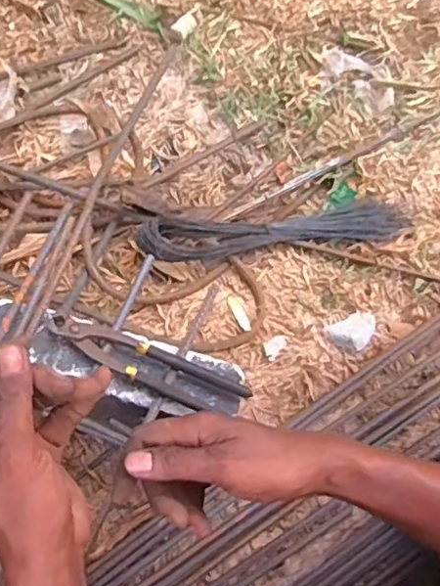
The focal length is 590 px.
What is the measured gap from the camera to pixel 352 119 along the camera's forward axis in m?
1.105

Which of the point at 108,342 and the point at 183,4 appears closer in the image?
the point at 108,342

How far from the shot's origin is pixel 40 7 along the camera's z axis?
3.882ft

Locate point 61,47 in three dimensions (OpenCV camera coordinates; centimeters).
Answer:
(-30.3, -46.5, 115.2)

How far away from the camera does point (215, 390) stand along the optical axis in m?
0.643

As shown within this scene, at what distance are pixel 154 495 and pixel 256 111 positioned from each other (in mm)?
850

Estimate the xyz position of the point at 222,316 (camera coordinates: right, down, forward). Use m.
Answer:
(0.003, 0.037, 0.930)

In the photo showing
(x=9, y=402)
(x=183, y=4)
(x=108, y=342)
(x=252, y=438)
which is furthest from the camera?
(x=183, y=4)

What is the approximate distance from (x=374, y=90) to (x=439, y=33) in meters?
0.211

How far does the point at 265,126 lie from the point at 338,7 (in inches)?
11.84

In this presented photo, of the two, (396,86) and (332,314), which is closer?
(332,314)

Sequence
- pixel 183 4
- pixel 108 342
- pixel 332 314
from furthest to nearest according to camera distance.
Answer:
pixel 183 4
pixel 332 314
pixel 108 342

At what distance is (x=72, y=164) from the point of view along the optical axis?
103.4 cm

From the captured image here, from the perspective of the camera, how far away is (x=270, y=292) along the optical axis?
3.162ft

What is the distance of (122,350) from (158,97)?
2.159ft

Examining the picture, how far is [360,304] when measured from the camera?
0.984m

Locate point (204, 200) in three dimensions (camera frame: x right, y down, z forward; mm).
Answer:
(-27, -160, 1043)

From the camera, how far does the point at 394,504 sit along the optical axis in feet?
1.323

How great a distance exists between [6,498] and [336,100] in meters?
0.979

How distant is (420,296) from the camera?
1017mm

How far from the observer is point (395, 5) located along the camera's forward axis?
3.994 ft

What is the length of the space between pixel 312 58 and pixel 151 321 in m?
0.606

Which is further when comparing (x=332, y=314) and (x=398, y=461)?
(x=332, y=314)
